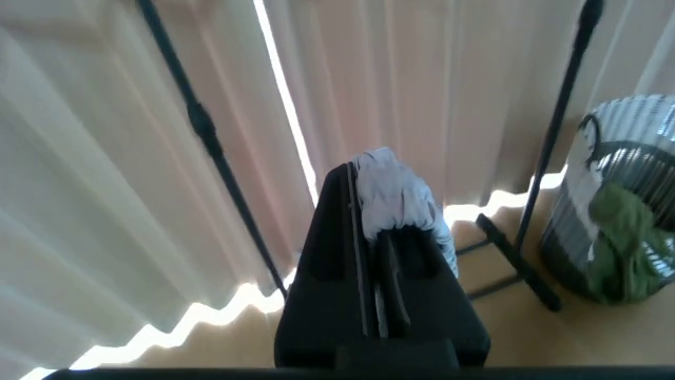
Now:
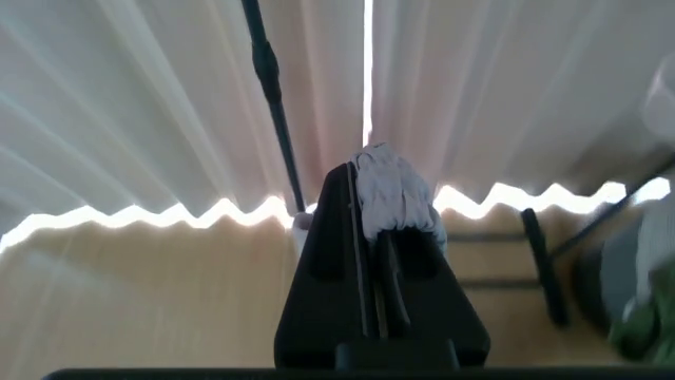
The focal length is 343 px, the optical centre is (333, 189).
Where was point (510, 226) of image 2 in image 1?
[474, 237]
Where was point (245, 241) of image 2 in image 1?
[226, 342]
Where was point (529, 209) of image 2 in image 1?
[482, 215]
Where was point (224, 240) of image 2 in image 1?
[203, 348]
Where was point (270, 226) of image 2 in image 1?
[249, 318]
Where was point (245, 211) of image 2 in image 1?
[218, 307]
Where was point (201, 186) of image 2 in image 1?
[167, 295]
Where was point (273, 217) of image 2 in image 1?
[250, 307]
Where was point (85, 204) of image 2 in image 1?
[36, 366]
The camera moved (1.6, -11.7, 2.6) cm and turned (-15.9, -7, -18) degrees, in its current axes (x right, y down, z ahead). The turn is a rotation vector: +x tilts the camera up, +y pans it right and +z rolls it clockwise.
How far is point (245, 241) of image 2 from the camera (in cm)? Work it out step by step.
Match in image 1: (226, 342)
Lens distortion: small
With the camera's turn undone = (226, 342) rotated by (15.9, 7, 18) degrees = (252, 207)
Parallax in y = 207 - 241 = -34 px
Pixels from centre = 207 - 189 = 18 px
Depth = (focal length * move down - pixels from centre * move ahead) / parallax = (343 * (-11.7) - 18 * 2.6) / (-34) = (-4013.1 - 46.8) / (-34) = -4059.9 / (-34) = 119.4 cm
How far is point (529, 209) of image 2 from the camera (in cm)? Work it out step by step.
Match in image 1: (482, 215)
Lens distortion: small
With the camera's turn undone = (482, 215) rotated by (15.9, 7, 18) degrees = (533, 174)
Parallax in y = 174 - 209 = -35 px
Pixels from centre = 174 - 189 = -15 px
Depth = (focal length * move down - pixels from centre * move ahead) / parallax = (343 * (-11.7) - (-15) * 2.6) / (-35) = (-4013.1 - (-39)) / (-35) = -3974.1 / (-35) = 113.5 cm
